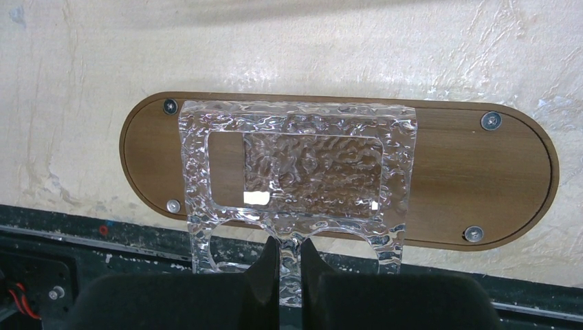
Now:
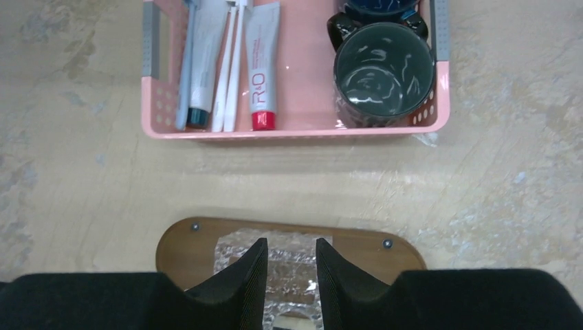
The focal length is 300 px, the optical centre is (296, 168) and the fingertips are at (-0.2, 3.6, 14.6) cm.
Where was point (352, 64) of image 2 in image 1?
out of view
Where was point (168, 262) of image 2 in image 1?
[138, 161]
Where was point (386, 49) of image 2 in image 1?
out of view
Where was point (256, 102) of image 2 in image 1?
out of view
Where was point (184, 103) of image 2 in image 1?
out of view
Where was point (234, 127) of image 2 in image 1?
out of view
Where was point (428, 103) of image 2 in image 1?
out of view
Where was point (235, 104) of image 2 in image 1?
out of view
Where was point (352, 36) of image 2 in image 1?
out of view
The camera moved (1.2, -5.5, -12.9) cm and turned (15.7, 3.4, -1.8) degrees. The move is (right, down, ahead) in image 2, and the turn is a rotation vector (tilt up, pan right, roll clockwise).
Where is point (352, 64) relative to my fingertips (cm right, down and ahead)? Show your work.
Match in image 1: out of view, so can't triangulate
Depth by eye: about 32.0 cm
Right of the camera = (x - centre x) * depth / focal length = (352 - 296) * 32.0 / 300 = 6.0 cm
Down from the camera = (y - centre y) * depth / focal length = (64 - 168) * 32.0 / 300 = -11.1 cm
Offset = (right, down, depth) - fingertips = (6.0, -11.1, 32.0) - (-0.2, 3.6, 14.6) = (6.2, -14.7, 17.4) cm
Between the fingers? no
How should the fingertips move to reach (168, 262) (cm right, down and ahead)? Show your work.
Match in image 1: (138, 161)
Lens distortion: small
Corrected for the turn = (138, 161) rotated by (-15.7, -3.4, 1.8) degrees = (108, 240)
Disparity in x = 108 - 168 = -60 px
Pixels from centre = 108 - 296 = -188 px
Depth = (focal length * move right - pixels from centre * move ahead) / disparity = (300 * 1.2 - (-188) * (-12.9)) / (-60) = (360 - 2425.2) / (-60) = -2065.2 / (-60) = 34.4 cm
Right of the camera: about -15.0 cm
Down from the camera: about 10.9 cm
Offset = (right, down, depth) - fingertips = (-15.0, 10.9, 34.4) - (-0.2, 3.6, 14.6) = (-14.8, 7.3, 19.8) cm
Between the fingers? no
